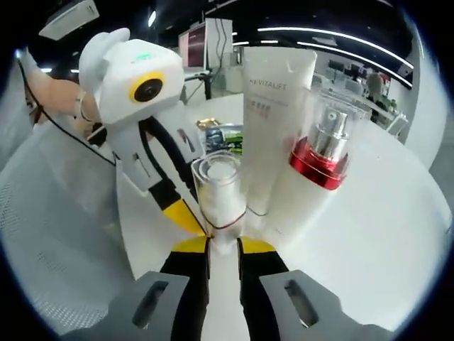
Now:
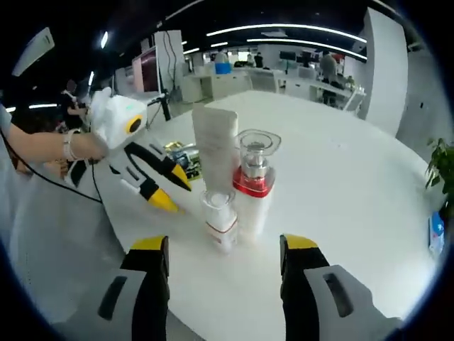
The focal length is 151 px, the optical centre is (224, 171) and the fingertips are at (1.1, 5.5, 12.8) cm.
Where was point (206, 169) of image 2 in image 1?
[251, 137]
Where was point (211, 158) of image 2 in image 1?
[264, 120]
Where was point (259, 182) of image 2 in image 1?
[330, 162]
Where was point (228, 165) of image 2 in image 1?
[288, 130]
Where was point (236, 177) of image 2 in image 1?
[297, 147]
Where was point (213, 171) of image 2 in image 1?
[262, 139]
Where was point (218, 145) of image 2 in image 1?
[279, 99]
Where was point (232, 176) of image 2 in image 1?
[291, 146]
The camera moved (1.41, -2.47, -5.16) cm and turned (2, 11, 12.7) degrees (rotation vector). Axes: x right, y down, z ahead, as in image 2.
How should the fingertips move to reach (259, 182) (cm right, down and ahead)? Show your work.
Same point in image 1: (330, 162)
Lens distortion: too large to triangulate
Depth ≈ 13.4 cm
Right of the camera = (x − centre x) × depth / focal length = (259 − 224) × 13.4 / 151 = 3.1 cm
Down from the camera = (y − centre y) × depth / focal length = (182 − 171) × 13.4 / 151 = 1.0 cm
Offset = (right, down, depth) − fingertips = (3.1, 1.0, 13.4) − (1.1, 5.5, 12.8) = (2.0, -4.5, 0.6) cm
Between the fingers? no
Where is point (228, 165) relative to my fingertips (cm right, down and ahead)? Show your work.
Same point in image 1: (288, 130)
Lens distortion: small
Corrected for the turn = (288, 130) rotated by (-2, -11, -12.7) degrees = (247, 128)
Disparity in y = 128 − 165 = -37 px
Pixels from centre = 128 − 171 = -43 px
Depth = (focal length × move down − pixels from centre × move ahead) / disparity = (151 × (-2.47) − (-43) × (-5.16)) / (-37) = (-372.97 − 221.88) / (-37) = -594.85 / (-37) = 16.1 cm
Right of the camera = (x − centre x) × depth / focal length = (228 − 224) × 16.1 / 151 = 0.4 cm
Down from the camera = (y − centre y) × depth / focal length = (165 − 171) × 16.1 / 151 = -0.6 cm
Offset = (right, down, depth) − fingertips = (0.4, -0.6, 16.1) − (1.1, 5.5, 12.8) = (-0.7, -6.1, 3.3) cm
Between the fingers? no
